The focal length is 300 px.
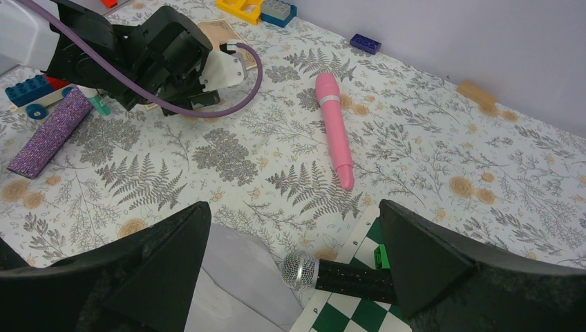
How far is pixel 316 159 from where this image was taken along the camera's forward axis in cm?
51.6

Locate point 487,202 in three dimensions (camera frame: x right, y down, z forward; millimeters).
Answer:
(311, 53, 481)

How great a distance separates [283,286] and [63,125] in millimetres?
457

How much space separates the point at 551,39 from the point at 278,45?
0.496 meters

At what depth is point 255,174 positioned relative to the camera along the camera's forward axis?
1.635 ft

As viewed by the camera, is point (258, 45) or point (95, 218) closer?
point (95, 218)

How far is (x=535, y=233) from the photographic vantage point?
1.498ft

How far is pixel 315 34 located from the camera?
69.0cm

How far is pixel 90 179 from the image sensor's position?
486 millimetres

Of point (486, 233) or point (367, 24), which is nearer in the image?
point (486, 233)

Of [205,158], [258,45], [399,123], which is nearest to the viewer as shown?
[205,158]

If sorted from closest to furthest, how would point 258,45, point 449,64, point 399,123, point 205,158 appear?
1. point 205,158
2. point 399,123
3. point 449,64
4. point 258,45

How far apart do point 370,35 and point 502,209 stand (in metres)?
0.438

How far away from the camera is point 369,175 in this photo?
502 mm

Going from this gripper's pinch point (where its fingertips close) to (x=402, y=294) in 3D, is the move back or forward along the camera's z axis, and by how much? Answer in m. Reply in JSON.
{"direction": "back", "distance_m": 0.032}

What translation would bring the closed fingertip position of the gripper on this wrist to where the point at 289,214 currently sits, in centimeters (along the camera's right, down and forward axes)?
(-0.8, 5.1, 31.5)

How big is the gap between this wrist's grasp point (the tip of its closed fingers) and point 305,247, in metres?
0.305

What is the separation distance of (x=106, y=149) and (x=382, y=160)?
0.480m

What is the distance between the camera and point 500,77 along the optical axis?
56.8 cm

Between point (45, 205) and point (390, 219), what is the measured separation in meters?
0.545

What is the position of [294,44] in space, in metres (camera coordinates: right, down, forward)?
(-0.003, -0.280, 0.669)

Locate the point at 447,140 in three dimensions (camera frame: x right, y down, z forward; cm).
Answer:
(27.7, -5.4, 54.3)

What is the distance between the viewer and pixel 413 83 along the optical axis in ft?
2.022

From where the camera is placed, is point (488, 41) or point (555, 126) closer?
point (488, 41)

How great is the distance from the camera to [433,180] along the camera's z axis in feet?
1.640

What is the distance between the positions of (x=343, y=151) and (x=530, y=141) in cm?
36.1

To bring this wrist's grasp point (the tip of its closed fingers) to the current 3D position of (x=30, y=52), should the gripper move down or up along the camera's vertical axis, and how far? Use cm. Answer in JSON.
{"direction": "up", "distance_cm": 13.1}
